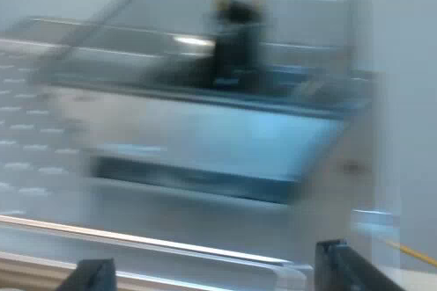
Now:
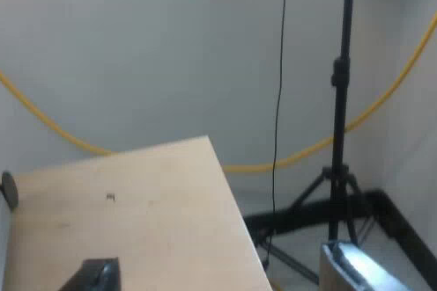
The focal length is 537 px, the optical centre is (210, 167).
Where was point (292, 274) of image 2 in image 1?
out of view
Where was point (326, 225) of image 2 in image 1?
out of view
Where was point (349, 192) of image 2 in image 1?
out of view
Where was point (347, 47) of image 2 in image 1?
out of view
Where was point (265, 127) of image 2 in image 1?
out of view
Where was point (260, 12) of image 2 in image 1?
out of view
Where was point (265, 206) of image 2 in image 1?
out of view
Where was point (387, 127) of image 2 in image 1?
out of view
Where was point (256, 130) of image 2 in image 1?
out of view
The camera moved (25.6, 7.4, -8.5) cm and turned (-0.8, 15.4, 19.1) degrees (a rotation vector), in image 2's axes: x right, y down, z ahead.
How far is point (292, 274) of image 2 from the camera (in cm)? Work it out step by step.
Same point in image 1: out of view, so can't triangulate
Depth by eye ≈ 160.1 cm
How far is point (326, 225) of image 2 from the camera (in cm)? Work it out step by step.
Same point in image 1: out of view, so can't triangulate
Depth by eye ≈ 176.5 cm
